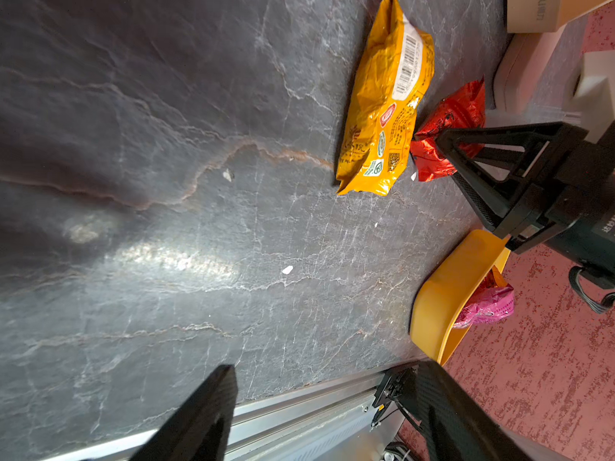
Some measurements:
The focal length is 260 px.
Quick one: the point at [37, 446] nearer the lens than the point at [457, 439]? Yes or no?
no
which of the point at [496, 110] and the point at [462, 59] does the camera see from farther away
point at [496, 110]
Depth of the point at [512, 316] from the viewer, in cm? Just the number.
66.9
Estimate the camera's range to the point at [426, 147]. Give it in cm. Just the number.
20.9
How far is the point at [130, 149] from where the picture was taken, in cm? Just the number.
10.5
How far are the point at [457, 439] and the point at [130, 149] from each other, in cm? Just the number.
14.1
